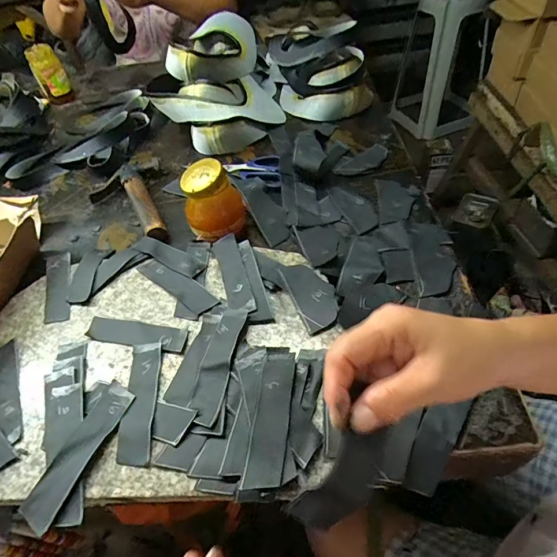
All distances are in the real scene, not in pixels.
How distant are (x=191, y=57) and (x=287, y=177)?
0.29m

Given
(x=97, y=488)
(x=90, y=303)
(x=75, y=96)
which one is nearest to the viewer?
(x=97, y=488)

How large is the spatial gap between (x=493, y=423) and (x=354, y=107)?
56.0 cm

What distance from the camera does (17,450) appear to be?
34.0cm

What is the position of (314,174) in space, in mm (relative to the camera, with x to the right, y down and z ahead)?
(52, -151, 566)

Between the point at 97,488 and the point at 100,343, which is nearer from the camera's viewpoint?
the point at 97,488

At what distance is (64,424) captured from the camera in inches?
13.64

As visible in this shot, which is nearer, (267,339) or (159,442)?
(159,442)

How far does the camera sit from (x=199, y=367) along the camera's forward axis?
0.36m

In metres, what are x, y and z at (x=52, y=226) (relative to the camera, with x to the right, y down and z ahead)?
(-0.341, -0.079, 0.589)

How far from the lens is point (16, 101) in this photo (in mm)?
791

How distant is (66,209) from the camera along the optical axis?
0.61 m

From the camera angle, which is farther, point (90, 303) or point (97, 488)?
point (90, 303)

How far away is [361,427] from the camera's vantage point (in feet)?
0.73

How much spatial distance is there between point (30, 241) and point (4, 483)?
1.003 feet

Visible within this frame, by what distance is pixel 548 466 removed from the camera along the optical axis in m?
0.48

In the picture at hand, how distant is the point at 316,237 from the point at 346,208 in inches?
2.67

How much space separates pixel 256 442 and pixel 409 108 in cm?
212.5

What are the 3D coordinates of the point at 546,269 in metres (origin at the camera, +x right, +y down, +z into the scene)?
(0.872, -0.029, 1.267)

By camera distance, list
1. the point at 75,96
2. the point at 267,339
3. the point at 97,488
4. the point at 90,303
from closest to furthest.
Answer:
the point at 97,488 → the point at 267,339 → the point at 90,303 → the point at 75,96

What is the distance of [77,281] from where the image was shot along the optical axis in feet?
1.56

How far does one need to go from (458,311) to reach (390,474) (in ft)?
0.59

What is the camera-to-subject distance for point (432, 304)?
41.3cm
